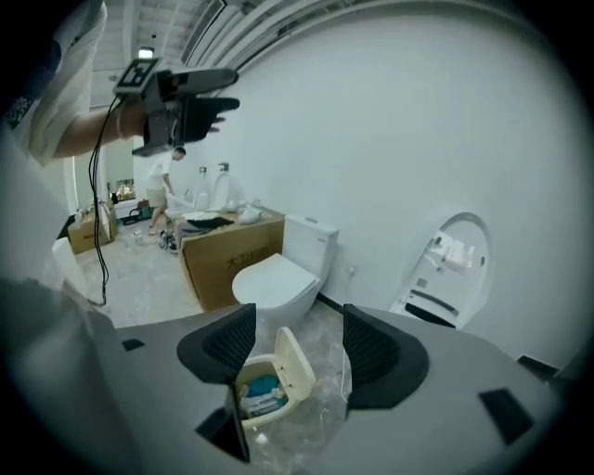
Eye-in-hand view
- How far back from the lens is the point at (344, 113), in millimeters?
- about 680mm
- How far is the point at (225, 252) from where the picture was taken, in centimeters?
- about 77.1cm
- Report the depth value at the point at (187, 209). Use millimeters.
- about 1920mm
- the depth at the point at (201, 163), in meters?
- about 2.352m
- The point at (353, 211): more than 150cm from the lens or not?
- no
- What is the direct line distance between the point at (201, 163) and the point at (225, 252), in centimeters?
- about 272.8cm
